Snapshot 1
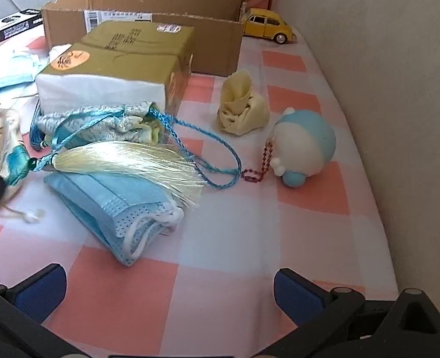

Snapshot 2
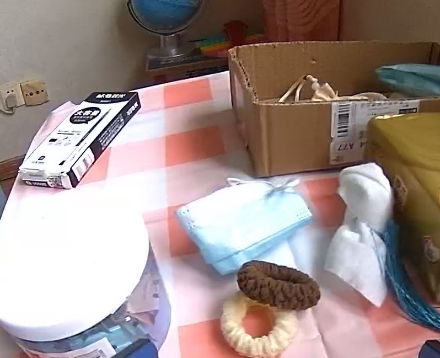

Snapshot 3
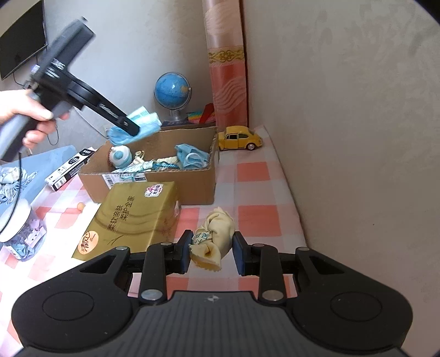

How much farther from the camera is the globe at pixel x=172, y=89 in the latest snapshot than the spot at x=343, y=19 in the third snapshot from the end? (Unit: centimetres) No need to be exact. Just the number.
63

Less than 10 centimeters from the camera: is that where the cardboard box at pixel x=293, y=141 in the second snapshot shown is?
no

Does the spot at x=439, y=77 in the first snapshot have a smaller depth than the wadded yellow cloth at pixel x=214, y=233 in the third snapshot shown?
no

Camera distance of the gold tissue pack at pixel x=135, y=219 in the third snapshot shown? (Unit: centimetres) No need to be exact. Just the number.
21

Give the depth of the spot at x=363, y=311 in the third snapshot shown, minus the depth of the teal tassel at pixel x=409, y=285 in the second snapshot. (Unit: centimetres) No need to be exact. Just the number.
-19

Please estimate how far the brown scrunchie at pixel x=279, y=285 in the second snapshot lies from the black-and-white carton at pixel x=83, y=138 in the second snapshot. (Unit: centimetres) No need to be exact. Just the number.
27

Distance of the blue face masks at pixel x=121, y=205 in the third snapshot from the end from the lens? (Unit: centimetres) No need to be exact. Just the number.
14

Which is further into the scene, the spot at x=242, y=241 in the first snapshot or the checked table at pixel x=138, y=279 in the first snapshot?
spot at x=242, y=241 in the first snapshot

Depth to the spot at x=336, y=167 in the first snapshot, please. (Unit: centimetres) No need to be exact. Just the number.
25

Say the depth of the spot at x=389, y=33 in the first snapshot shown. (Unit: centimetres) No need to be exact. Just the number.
24

